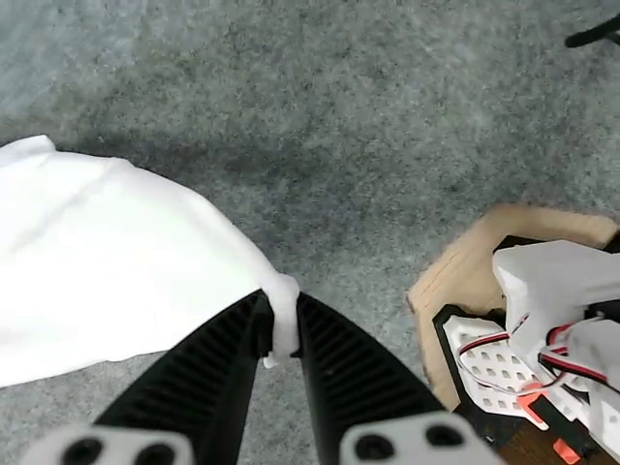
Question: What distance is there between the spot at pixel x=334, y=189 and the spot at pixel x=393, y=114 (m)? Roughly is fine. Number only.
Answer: 0.05

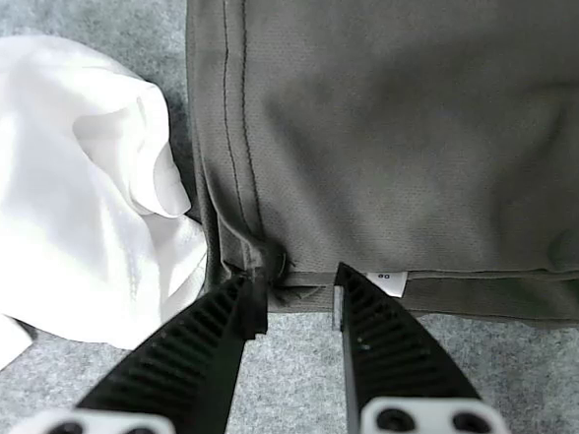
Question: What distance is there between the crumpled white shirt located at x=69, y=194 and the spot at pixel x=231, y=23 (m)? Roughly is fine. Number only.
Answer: 0.08

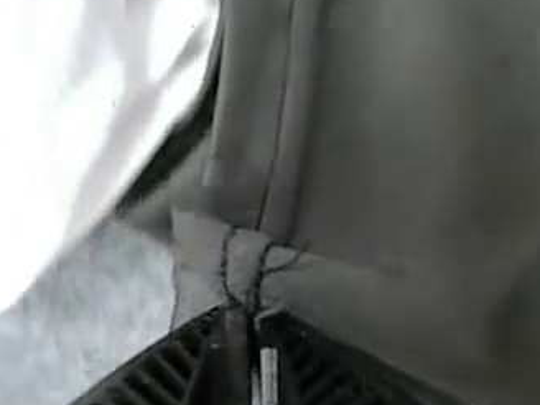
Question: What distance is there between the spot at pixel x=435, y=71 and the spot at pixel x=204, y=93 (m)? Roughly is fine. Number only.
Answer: 0.04

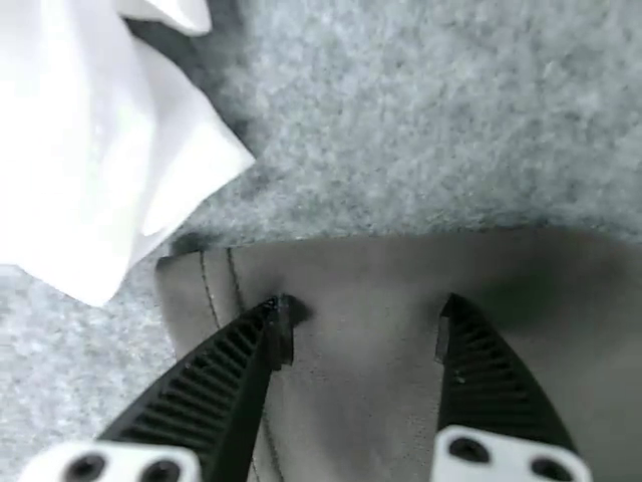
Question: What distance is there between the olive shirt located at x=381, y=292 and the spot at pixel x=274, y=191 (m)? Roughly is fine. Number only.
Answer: 0.04

